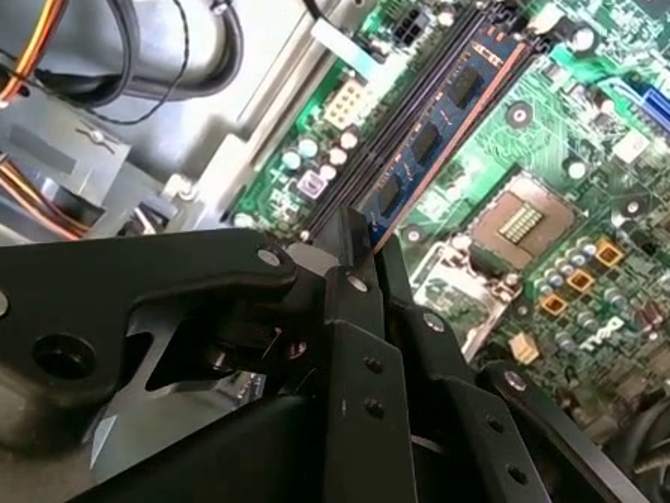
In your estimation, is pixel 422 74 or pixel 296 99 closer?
pixel 422 74

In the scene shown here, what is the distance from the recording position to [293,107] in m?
0.28

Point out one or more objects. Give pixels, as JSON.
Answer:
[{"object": "ram", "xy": [434, 131]}]

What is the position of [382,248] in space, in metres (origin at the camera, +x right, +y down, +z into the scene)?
(0.012, -0.001, 0.148)

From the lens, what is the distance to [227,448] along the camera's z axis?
0.07 m

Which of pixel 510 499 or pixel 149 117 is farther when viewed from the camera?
pixel 149 117

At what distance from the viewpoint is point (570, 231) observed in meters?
0.29

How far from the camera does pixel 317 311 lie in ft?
0.37

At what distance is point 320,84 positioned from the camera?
0.27 meters

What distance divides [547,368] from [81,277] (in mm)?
308

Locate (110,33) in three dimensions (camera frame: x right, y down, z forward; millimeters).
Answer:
(-100, -97, 266)

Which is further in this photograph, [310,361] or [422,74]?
[422,74]

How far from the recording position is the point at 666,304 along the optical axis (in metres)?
0.31

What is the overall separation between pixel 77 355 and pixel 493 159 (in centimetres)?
23.9

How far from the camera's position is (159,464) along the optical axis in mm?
66

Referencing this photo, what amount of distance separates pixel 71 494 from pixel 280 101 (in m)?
0.24

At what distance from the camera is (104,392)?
0.07 m

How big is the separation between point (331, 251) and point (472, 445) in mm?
69
